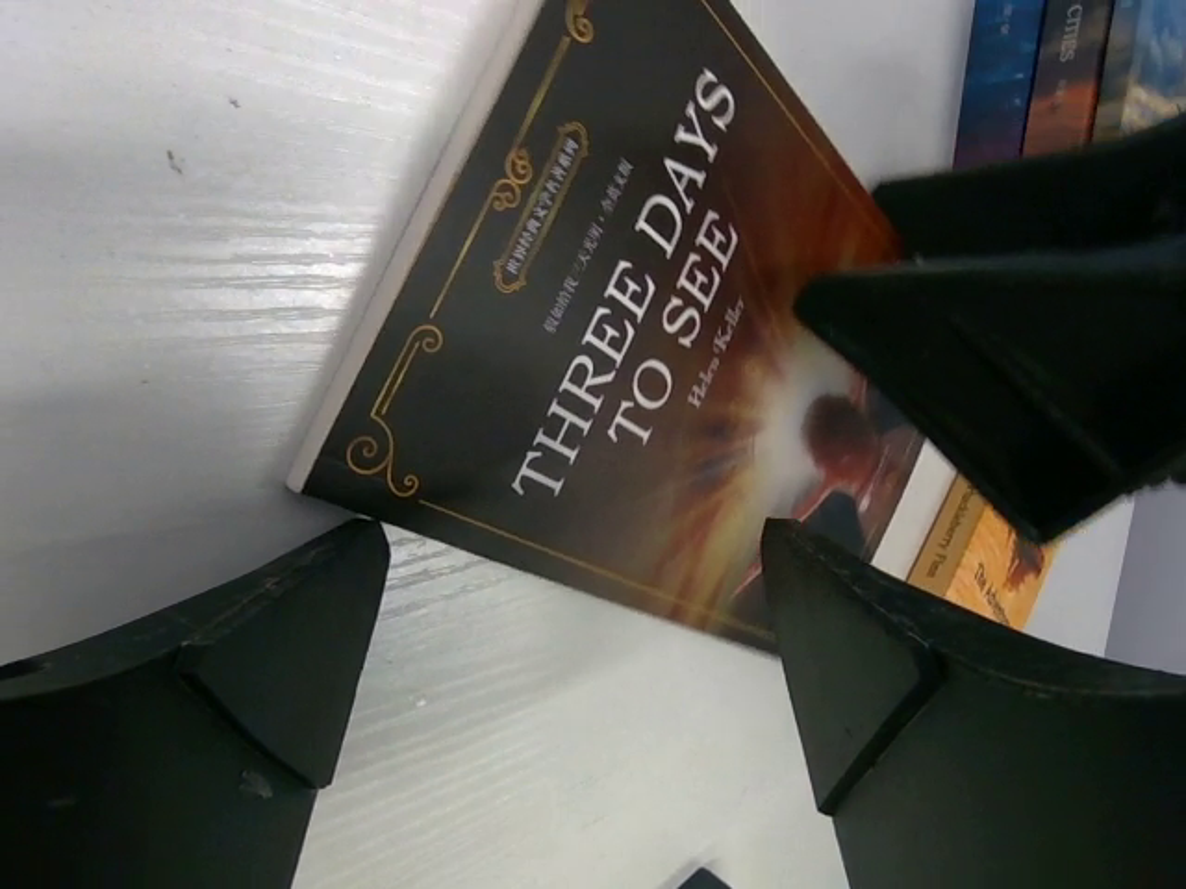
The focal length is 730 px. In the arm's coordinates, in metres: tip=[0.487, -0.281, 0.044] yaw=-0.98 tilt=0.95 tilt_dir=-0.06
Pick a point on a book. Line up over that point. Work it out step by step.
Book: pixel (582, 393)
Spot straight below the gripper: (518, 515)
Offset right in the image ≈ 0.017 m
Offset up in the image ≈ 0.027 m
Image right, in the arm's axes = (cos(yaw), sin(yaw)) = (cos(-0.98), sin(-0.98)) = (0.557, -0.830)
Image up, in the arm's axes = (-sin(yaw), cos(yaw)) = (0.830, 0.557)
Move = offset right × image right + offset up × image up = 0.017 × (0.557, -0.830) + 0.027 × (0.830, 0.557) = (0.032, 0.001) m
Goal = tip + move = (0.487, -0.281) + (0.032, 0.001) = (0.519, -0.280) m
Length of the move = √(0.032² + 0.001²) = 0.032 m
Lined up to begin with (within 0.02 m)? 0.032 ≥ 0.02, so no
